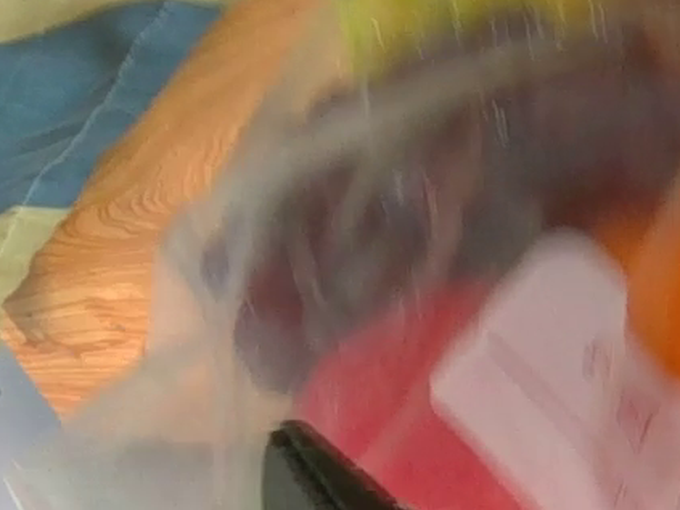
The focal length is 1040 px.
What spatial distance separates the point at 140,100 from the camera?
398 millimetres

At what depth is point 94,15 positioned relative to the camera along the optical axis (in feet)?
1.06

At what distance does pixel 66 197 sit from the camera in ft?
1.52

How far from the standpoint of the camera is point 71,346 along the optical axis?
2.196 ft

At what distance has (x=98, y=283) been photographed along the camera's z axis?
598 mm
